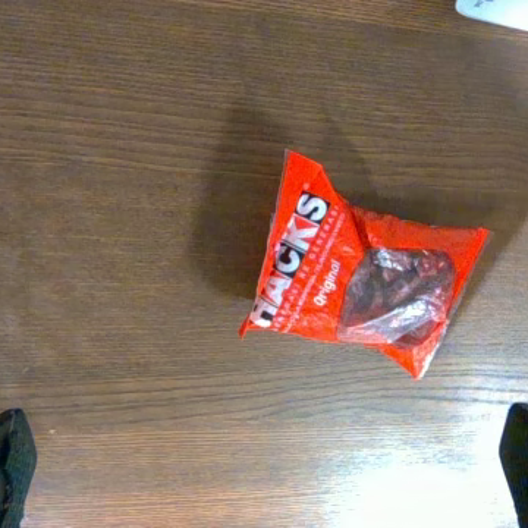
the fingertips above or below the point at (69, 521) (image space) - Above
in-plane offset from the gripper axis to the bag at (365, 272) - Right by 60 mm, down by 65 mm
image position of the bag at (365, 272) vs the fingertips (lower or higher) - Higher
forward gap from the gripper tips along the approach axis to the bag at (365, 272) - 200 mm
